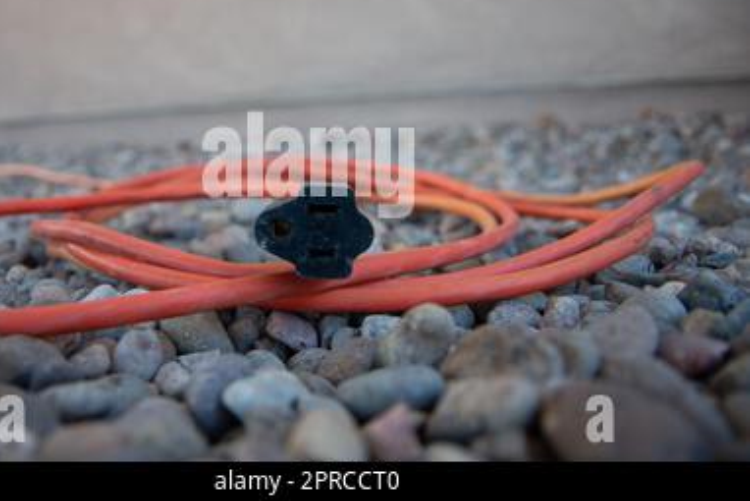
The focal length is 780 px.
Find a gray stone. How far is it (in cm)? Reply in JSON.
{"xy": [503, 354], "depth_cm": 21.0}
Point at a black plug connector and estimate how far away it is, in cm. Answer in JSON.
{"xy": [317, 232], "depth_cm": 23.7}
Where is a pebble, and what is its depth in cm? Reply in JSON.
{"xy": [629, 427], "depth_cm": 18.0}
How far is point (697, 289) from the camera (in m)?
0.261
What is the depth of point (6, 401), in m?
0.208
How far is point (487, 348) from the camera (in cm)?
21.5
